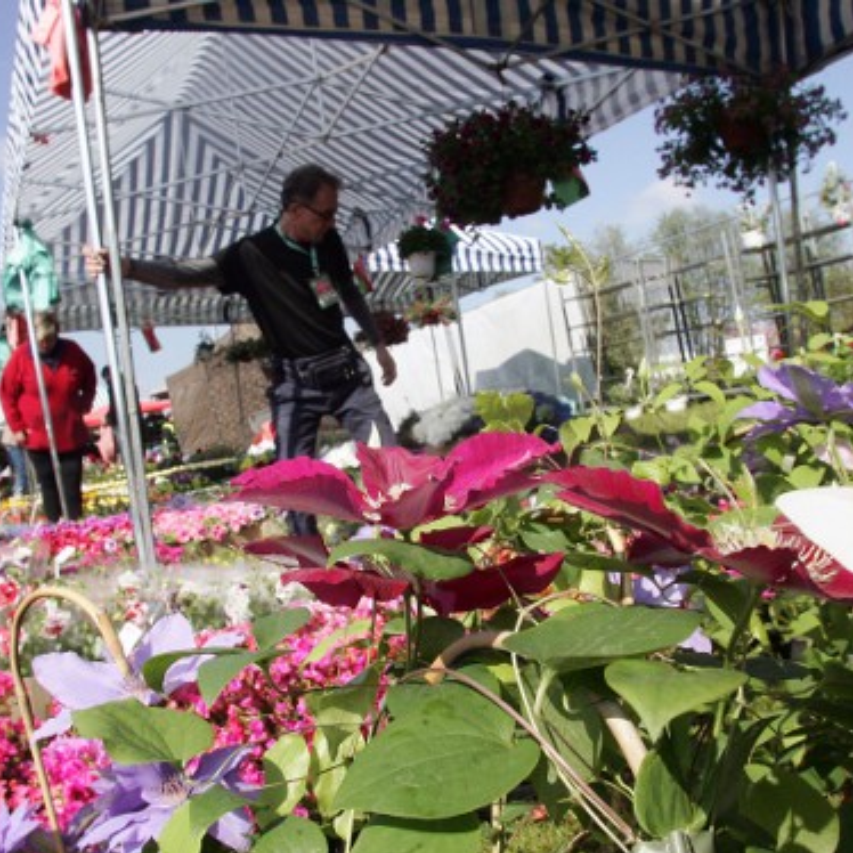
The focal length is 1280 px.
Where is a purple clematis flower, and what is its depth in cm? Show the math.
Location: (115, 683)
Endpoints: (51, 694), (238, 635)
Size in pixels = sqrt((238 - 51)^2 + (694 - 635)^2) = 196 px
Actual size ≈ 10.4 cm
Depth = focal length * actual size / size in pixels = 1280 * 10.4 / 196 = 67.9 cm
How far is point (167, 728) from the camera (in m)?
0.574
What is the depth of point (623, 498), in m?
0.480
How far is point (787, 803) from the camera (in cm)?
53.6
